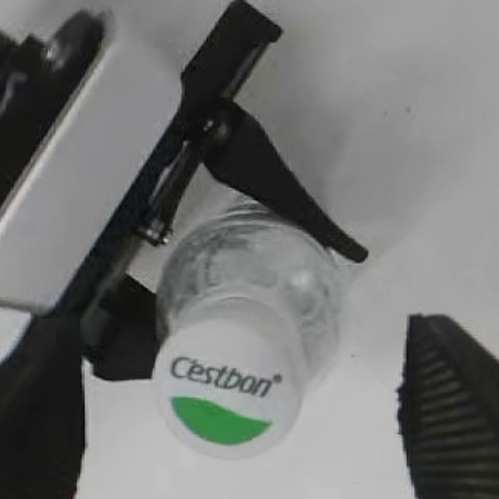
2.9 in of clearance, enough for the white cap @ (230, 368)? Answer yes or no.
Yes

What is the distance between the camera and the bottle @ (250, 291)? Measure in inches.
6.8 in

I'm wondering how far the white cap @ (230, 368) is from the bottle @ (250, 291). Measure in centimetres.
2.3 cm

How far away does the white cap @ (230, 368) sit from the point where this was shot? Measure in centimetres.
15.4 cm

